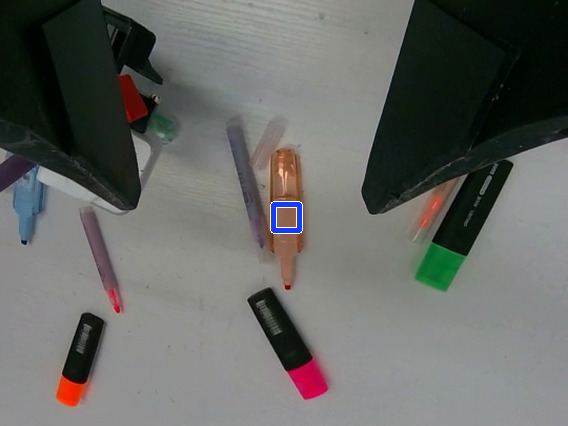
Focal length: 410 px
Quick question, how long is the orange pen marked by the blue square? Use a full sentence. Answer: The actual length of the orange pen marked by the blue square is close to 11.7 centimeters.
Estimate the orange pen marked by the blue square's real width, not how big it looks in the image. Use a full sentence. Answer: The physical width of the orange pen marked by the blue square comes out to 2.7 centimeters.
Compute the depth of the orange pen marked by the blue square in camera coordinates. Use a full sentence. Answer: The orange pen marked by the blue square appears at a camera distance of 33.1 centimeters.
